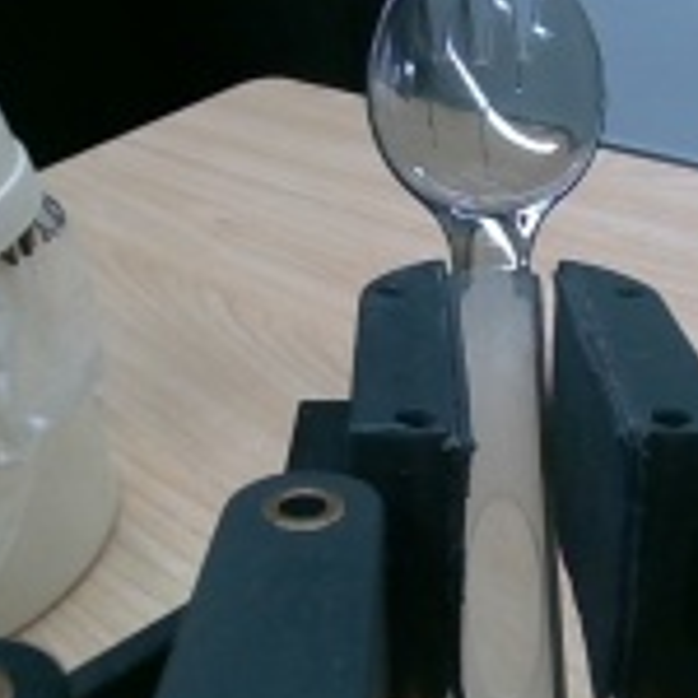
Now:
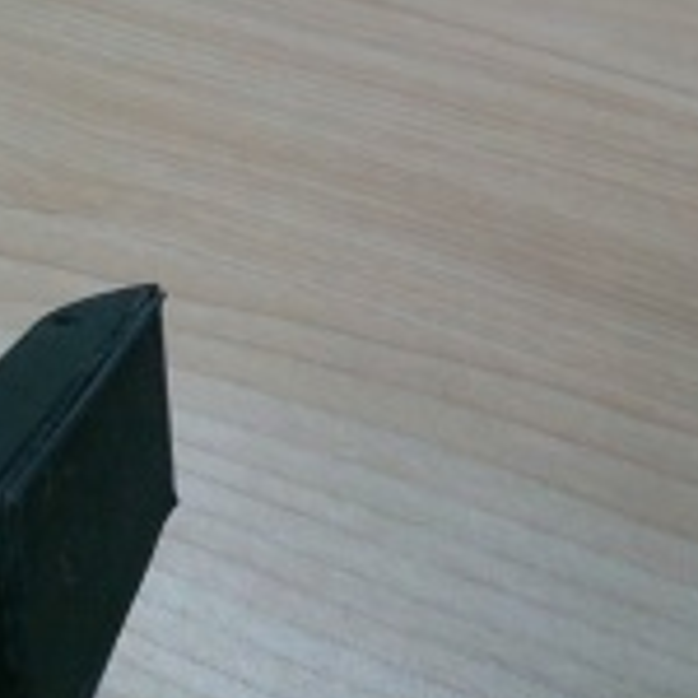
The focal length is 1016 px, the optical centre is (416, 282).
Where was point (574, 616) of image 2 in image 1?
out of view
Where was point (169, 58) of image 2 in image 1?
hidden
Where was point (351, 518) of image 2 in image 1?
out of view
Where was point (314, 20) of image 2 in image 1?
out of view
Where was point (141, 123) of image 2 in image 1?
hidden
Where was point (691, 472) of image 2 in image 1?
out of view
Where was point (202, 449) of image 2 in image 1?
out of view
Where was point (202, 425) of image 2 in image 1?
out of view
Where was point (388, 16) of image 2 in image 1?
out of view
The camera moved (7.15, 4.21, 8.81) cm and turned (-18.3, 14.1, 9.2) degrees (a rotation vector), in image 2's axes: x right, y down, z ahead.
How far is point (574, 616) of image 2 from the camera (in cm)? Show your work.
Match in image 1: out of view, so can't triangulate
Estimated depth ≈ 15.1 cm
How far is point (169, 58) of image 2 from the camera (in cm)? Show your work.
Match in image 1: hidden, so can't triangulate
Estimated depth ≈ 24.2 cm
